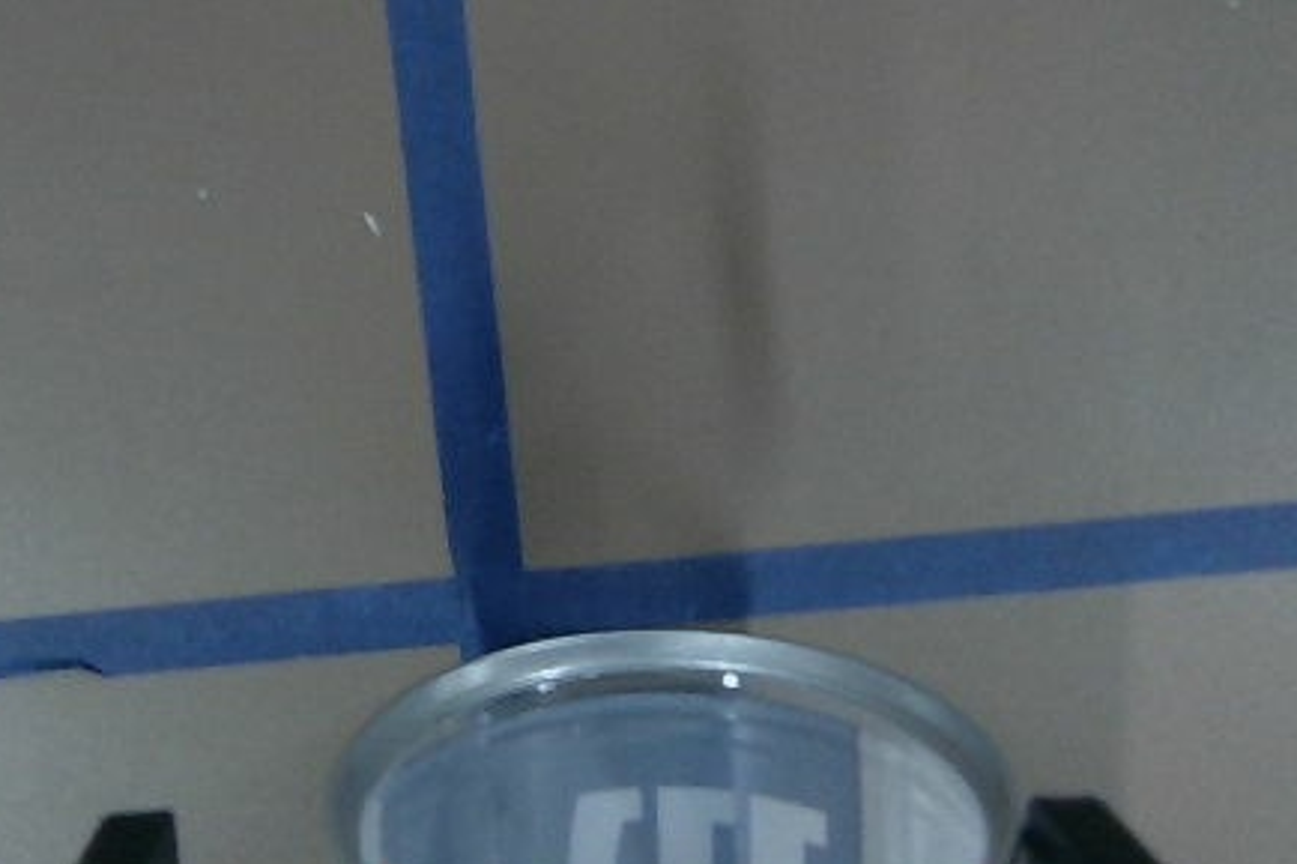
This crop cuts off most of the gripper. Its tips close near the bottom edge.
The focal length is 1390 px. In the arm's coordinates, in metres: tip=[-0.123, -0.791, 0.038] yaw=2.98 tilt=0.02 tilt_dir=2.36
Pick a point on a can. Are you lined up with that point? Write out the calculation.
Can: pixel (620, 838)
Spot straight below the gripper: (573, 723)
Error right in the picture ~ 0.007 m
Error up in the picture ~ -0.016 m
Picture right, in the arm's axes = (cos(yaw), sin(yaw)) = (cos(2.98), sin(2.98)) = (-0.987, 0.161)
Picture up, in the arm's axes = (-sin(yaw), cos(yaw)) = (-0.161, -0.987)
Move = error right * picture right + error up * picture up = 0.007 * (-0.987, 0.161) + (-0.016) * (-0.161, -0.987) = (-0.004, 0.017) m
Goal = tip + move = (-0.123, -0.791) + (-0.004, 0.017) = (-0.127, -0.774) m
Distance to move = sqrt((-0.004)**2 + 0.017**2) = 0.017 m
Lined up (within 0.02 m)? 0.017 < 0.02, so yes
